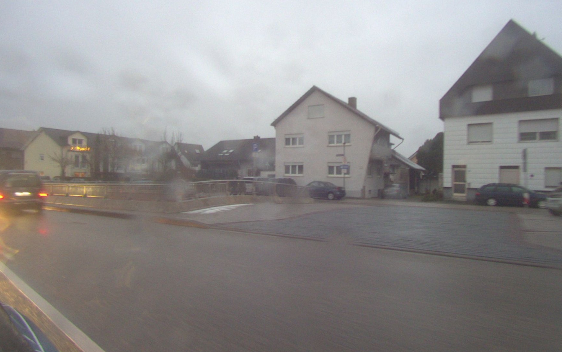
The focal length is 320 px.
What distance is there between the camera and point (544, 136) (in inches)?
853

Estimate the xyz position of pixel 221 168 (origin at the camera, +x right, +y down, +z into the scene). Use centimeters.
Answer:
(-971, -121, 5298)

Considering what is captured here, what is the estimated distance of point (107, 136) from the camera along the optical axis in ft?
172

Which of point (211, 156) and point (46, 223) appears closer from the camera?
point (46, 223)

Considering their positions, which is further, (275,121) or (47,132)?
(47,132)

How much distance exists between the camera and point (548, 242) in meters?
6.23

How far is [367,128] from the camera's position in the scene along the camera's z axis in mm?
27711

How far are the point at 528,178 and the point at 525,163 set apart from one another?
1.03 m

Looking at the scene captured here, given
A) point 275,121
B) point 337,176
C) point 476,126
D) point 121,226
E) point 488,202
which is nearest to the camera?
point 121,226

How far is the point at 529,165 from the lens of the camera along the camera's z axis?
21822 millimetres

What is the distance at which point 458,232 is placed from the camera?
7388mm

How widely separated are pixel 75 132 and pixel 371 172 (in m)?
50.4

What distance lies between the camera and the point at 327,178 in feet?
97.7

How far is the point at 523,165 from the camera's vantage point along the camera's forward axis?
2203cm

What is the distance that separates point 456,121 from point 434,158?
94.1 ft

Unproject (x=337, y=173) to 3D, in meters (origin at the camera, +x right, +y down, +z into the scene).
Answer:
(5.21, -0.26, 29.53)

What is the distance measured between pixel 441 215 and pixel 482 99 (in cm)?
1774

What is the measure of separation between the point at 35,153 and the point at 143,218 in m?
58.4

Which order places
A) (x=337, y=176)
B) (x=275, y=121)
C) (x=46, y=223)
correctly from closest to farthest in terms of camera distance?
(x=46, y=223), (x=337, y=176), (x=275, y=121)

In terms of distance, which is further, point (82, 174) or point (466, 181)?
point (82, 174)

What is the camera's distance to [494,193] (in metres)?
20.9

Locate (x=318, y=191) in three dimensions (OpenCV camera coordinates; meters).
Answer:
(3.02, 1.22, 25.80)

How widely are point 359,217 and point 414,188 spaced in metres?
37.8
